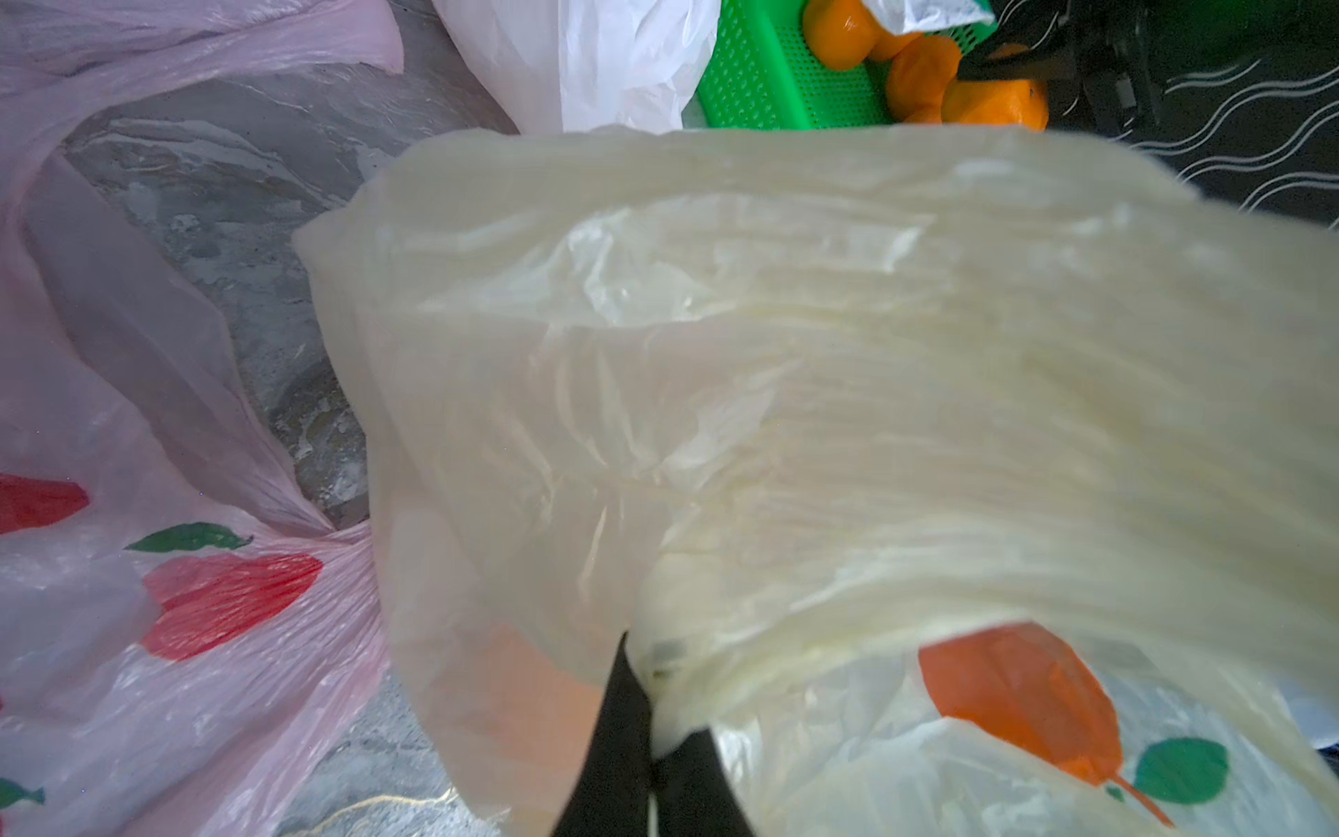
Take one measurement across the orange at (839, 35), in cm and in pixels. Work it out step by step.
True span ≈ 7.0 cm
Endpoints: (804, 35), (879, 35)
Span in the image = 879 − 804 = 75 px
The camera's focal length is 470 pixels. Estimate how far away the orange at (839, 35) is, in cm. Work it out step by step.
Distance = focal length × true span ÷ span in the image = 470 × 7.0 ÷ 75 = 43.9 cm
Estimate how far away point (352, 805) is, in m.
0.197
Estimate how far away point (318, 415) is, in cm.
21.5
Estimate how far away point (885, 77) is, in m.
0.521
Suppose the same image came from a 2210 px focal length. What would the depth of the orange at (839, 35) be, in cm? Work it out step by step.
Distance = focal length × true span ÷ span in the image = 2210 × 7.0 ÷ 75 = 206.3 cm
